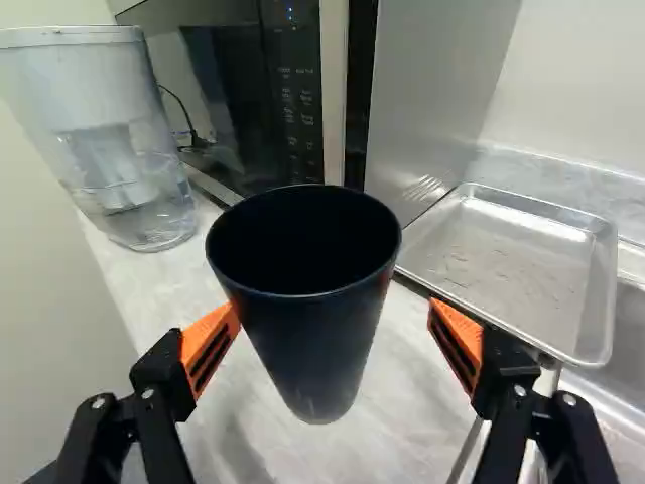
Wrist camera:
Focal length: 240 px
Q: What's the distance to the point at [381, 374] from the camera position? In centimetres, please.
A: About 21.7 cm from the camera.
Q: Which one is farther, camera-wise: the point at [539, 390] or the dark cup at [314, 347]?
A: The point at [539, 390] is the farther one.
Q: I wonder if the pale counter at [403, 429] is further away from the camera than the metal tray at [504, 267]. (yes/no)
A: No.
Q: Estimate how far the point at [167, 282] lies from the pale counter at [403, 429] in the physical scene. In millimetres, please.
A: Straight line: 309 mm.
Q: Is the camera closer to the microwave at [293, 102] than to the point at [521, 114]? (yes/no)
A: Yes.
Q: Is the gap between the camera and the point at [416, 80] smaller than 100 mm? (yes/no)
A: No.
